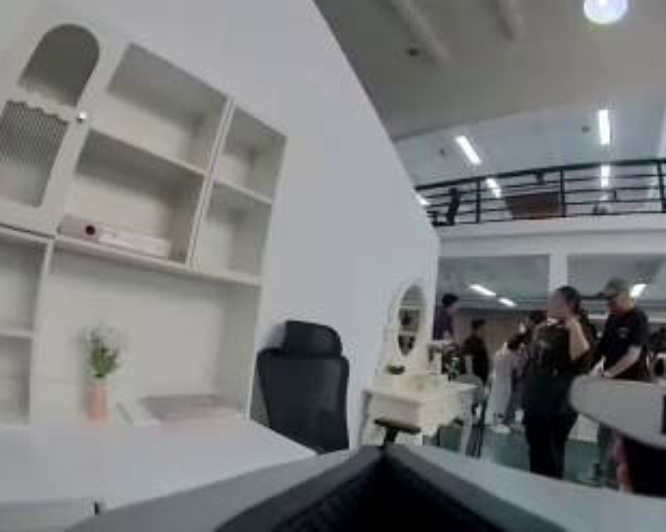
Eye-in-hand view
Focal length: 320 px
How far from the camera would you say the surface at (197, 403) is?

110.2cm

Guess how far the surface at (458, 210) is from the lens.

526.9cm

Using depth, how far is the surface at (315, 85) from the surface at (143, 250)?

141.9cm

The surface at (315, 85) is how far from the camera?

181.6cm

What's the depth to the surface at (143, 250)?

93.8cm

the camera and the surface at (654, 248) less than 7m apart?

yep

